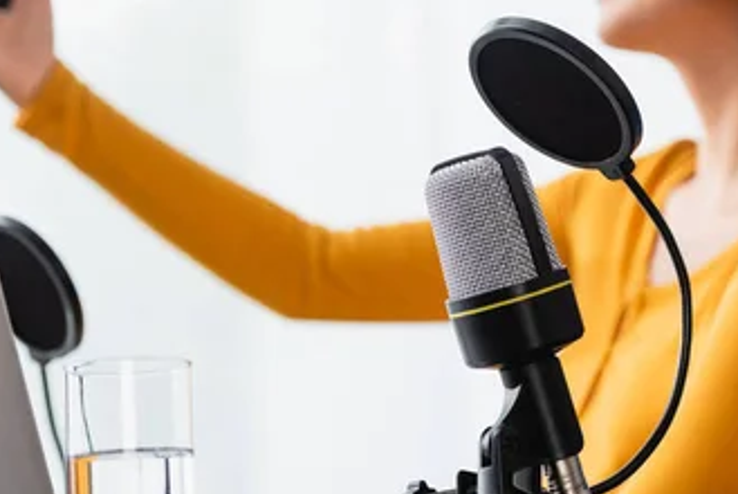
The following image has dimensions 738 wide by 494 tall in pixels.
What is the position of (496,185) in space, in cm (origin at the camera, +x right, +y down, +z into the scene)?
(7, -3, 88)

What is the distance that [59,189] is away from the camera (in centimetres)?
276

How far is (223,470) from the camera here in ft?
9.52

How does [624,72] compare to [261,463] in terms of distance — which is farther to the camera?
[261,463]

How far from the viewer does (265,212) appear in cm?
201

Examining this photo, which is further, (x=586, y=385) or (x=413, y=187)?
(x=413, y=187)

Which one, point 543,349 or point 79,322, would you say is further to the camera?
point 79,322

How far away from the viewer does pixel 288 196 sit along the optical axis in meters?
2.90

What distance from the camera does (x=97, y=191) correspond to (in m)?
2.77

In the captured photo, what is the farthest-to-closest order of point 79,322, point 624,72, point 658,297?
point 624,72 > point 658,297 > point 79,322

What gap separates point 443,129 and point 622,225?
1066 mm

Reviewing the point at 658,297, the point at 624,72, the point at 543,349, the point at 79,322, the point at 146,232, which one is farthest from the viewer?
the point at 146,232

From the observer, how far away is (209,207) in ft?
6.46

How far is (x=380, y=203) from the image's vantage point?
2884 mm

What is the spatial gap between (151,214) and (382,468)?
1043 millimetres

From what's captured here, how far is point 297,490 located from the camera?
290cm

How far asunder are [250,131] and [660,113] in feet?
2.74

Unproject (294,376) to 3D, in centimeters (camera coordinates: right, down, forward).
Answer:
(-12, 22, 290)

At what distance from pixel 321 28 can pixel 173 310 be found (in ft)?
1.78

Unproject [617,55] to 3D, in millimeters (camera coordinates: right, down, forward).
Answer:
(357, -275, 2449)

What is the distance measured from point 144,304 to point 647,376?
132 centimetres

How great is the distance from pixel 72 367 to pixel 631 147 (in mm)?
324

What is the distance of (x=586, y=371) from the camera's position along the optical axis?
179 centimetres
